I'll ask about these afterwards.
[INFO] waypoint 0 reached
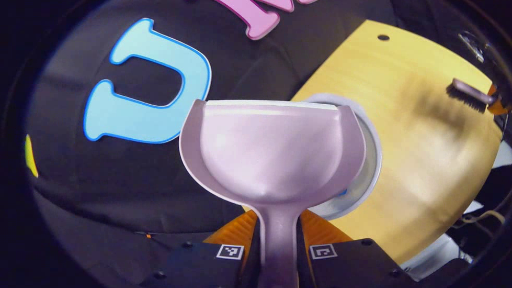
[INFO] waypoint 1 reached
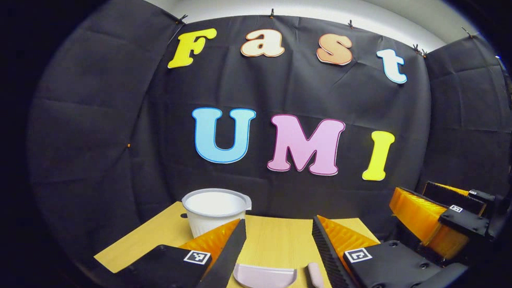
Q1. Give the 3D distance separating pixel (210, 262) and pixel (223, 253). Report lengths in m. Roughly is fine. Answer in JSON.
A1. {"value_m": 0.02}

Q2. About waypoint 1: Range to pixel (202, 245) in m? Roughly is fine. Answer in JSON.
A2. {"value_m": 0.08}

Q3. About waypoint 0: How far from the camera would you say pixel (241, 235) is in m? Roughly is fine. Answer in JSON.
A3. {"value_m": 0.09}

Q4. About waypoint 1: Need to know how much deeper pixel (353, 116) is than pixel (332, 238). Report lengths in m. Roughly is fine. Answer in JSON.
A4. {"value_m": 0.37}

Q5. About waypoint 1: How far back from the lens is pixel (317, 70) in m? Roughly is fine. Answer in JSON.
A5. {"value_m": 0.45}

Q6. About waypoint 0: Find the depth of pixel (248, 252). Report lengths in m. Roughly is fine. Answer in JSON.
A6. {"value_m": 0.07}

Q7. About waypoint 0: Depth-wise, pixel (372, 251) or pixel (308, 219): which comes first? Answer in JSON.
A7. {"value": "pixel (372, 251)"}

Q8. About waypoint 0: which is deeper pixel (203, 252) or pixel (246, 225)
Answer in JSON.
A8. {"value": "pixel (246, 225)"}

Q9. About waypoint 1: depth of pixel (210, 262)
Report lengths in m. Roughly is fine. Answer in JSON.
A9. {"value_m": 0.06}

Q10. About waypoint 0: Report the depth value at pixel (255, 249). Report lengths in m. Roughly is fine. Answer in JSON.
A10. {"value_m": 0.08}

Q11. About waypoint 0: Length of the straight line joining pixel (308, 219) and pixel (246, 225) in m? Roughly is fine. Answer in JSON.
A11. {"value_m": 0.05}

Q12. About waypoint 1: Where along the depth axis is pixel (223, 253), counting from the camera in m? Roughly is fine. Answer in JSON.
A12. {"value_m": 0.08}

